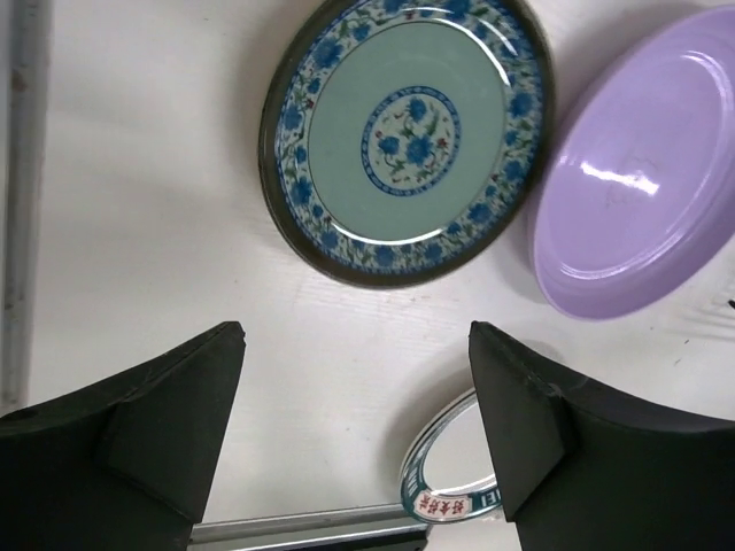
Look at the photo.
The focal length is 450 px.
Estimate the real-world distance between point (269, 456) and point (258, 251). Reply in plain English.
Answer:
Measured in 3D, the distance from point (269, 456) to point (258, 251) is 0.16 metres.
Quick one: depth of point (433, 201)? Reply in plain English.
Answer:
From where the picture was taken, point (433, 201) is about 0.24 metres away.
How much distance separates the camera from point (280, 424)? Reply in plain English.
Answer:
From the viewpoint of this photo, point (280, 424) is 0.30 metres away.
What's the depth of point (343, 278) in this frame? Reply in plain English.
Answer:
In camera coordinates, point (343, 278) has a depth of 0.23 metres.
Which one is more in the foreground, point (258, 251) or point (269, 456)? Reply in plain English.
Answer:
Between point (258, 251) and point (269, 456), the one that comes first in depth is point (258, 251).
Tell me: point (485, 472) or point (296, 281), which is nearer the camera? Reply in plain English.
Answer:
Of point (485, 472) and point (296, 281), the camera is closer to point (296, 281).
